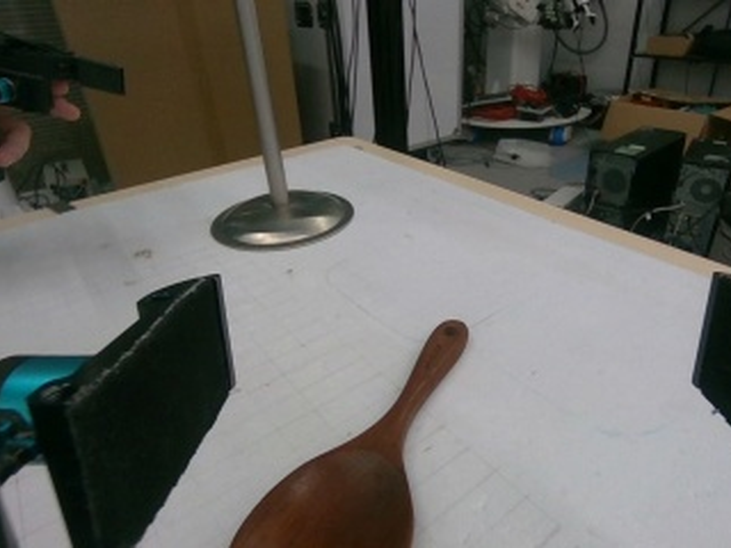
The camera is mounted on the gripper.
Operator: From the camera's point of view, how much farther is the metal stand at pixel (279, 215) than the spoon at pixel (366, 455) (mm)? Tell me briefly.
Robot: Something like 283 millimetres.
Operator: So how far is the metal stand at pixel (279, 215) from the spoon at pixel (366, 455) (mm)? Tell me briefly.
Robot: Roughly 332 millimetres in a straight line.
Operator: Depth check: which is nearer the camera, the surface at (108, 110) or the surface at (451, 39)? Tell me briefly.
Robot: The surface at (108, 110) is nearer the lens.
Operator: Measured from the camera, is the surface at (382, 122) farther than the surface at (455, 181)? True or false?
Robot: true
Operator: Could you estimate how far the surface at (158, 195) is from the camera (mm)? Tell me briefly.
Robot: The surface at (158, 195) sits about 630 millimetres away.
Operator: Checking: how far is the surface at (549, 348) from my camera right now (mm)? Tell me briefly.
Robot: About 320 millimetres from the camera.
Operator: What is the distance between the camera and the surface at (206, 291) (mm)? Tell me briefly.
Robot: Around 86 millimetres.
